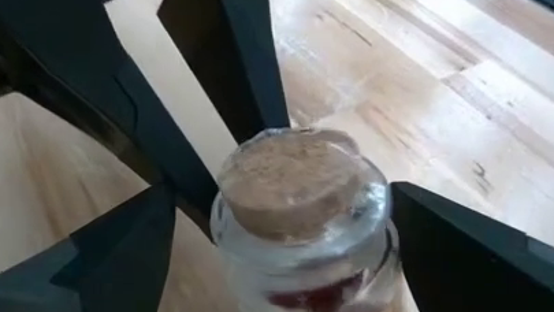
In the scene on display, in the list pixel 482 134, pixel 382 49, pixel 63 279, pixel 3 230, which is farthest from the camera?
pixel 382 49

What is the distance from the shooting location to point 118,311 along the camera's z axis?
0.07m

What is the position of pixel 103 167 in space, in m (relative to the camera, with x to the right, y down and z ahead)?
(-0.065, 0.004, 0.163)

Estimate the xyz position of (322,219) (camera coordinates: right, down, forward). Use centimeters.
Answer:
(0.8, 1.2, 8.7)

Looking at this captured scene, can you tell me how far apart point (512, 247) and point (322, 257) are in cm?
3.2

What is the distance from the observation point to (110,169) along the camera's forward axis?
163mm

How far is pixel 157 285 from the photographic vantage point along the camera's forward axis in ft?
0.31

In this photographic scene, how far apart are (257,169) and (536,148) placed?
173mm

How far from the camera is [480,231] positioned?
80mm

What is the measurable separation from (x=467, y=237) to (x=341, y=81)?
152 mm

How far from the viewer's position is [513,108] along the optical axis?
23.1 centimetres

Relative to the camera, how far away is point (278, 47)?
232 mm

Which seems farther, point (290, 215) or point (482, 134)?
point (482, 134)

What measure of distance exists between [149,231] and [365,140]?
0.13 meters

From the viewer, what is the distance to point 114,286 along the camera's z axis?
7.0cm

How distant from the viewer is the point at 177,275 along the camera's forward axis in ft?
0.46

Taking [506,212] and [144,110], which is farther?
[506,212]

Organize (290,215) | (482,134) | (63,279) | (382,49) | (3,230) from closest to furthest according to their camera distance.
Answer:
1. (63,279)
2. (290,215)
3. (3,230)
4. (482,134)
5. (382,49)

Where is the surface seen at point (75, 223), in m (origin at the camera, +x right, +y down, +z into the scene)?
(-0.068, 0.023, 0.146)

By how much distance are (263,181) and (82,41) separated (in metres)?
0.05

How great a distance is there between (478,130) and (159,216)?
0.565 feet

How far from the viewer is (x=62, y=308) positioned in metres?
0.06

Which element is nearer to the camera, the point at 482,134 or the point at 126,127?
the point at 126,127
